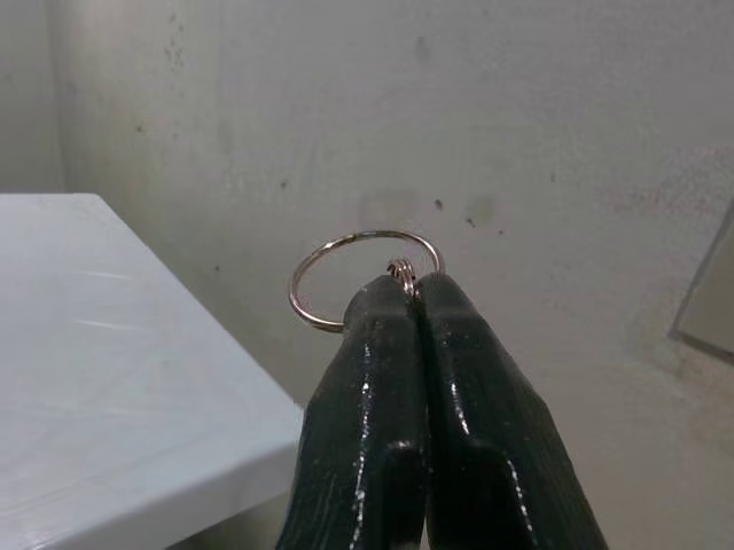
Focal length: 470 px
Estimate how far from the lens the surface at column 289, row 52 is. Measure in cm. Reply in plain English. Measured from the camera, the surface at column 289, row 52 is 52.0 centimeters away.
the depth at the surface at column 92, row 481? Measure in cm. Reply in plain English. The z-distance from the camera to the surface at column 92, row 481 is 25.2 centimeters.
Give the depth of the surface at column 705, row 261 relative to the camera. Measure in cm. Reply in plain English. The surface at column 705, row 261 lies at roughly 24.6 centimeters from the camera.
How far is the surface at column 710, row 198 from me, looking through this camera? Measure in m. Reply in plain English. The estimated depth of the surface at column 710, row 198 from the camera is 0.242 meters.
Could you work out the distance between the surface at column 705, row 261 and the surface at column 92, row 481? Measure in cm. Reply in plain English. The estimated distance from the surface at column 92, row 481 to the surface at column 705, row 261 is 35.0 centimeters.
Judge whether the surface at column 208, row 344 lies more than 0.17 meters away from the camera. Yes.
